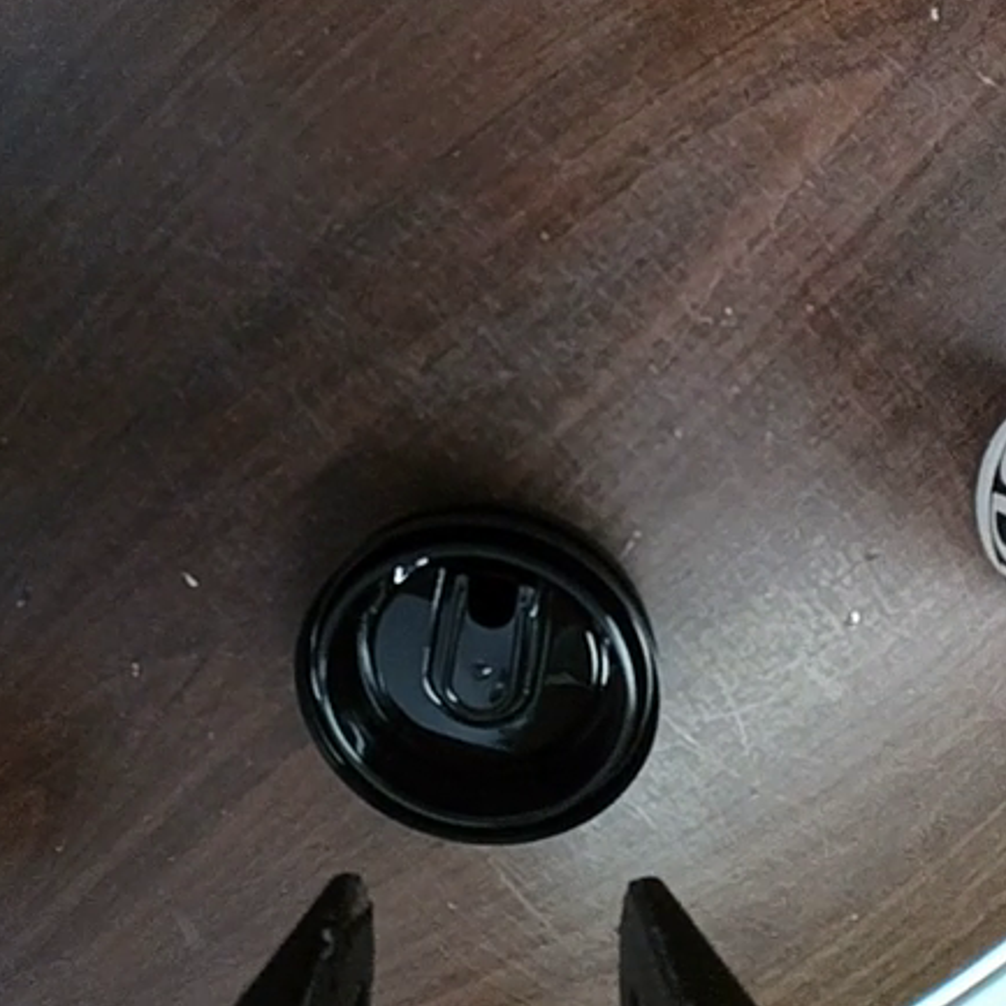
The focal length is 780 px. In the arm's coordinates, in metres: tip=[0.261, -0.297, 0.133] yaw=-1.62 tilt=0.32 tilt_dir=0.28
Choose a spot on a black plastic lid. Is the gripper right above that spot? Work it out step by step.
Black plastic lid: pixel (480, 682)
Spot straight below the gripper: (541, 665)
Gap right in the image ≈ -0.015 m
Gap up in the image ≈ -0.006 m
Image right, in the arm's axes = (cos(yaw), sin(yaw)) = (cos(-1.62), sin(-1.62)) = (-0.049, -0.999)
Image up, in the arm's axes = (-sin(yaw), cos(yaw)) = (0.999, -0.049)
Move = gap right · image right + gap up · image up = -0.015 · (-0.049, -0.999) + (-0.006) · (0.999, -0.049) = (-0.005, 0.015) m
New position = tip + move = (0.261, -0.297) + (-0.005, 0.015) = (0.256, -0.282) m
Length of the move = √((-0.005)² + 0.015²) = 0.016 m
Lined up (within 0.02 m)? 0.016 < 0.02, so yes
